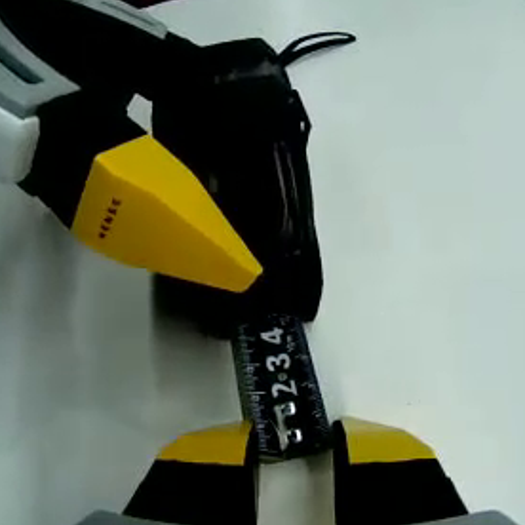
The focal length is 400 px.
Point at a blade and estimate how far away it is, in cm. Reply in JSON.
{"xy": [280, 377], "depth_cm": 12.1}
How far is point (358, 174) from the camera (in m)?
0.197
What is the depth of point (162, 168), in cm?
9.4
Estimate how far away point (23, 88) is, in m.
0.083
